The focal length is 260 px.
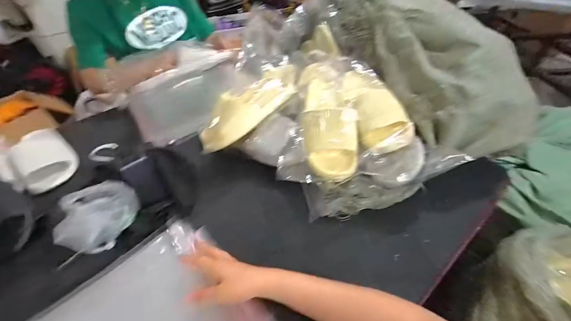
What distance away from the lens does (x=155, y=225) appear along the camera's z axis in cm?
51.2

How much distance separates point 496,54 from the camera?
2.240ft

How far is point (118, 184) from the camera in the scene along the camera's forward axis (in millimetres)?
536

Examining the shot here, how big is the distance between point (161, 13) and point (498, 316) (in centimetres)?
129.5

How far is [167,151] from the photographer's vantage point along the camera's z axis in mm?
676

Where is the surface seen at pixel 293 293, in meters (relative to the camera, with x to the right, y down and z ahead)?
(0.011, 0.185, 0.363)

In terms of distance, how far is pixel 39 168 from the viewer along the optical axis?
2.129ft

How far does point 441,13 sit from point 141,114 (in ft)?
3.58

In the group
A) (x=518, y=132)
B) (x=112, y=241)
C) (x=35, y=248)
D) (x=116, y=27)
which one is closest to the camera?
(x=112, y=241)

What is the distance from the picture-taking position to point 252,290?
0.37m

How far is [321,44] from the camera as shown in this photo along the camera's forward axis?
844 millimetres

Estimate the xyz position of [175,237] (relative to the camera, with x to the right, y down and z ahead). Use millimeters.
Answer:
(-190, 134, 457)

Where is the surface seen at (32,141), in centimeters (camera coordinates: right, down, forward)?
(-63.1, -4.6, 66.6)

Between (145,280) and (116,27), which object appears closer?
(145,280)

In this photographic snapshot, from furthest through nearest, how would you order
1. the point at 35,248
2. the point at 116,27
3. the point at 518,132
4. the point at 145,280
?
the point at 116,27 > the point at 518,132 > the point at 35,248 > the point at 145,280

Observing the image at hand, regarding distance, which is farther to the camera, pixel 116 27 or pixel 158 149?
pixel 116 27

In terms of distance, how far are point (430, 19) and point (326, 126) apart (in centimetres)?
44.7

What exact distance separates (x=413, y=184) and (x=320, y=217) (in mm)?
181

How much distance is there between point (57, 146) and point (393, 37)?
892mm

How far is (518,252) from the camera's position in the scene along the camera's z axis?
505 mm

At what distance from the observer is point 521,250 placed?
0.51 meters

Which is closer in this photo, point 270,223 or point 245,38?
point 270,223

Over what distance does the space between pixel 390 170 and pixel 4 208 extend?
757 millimetres
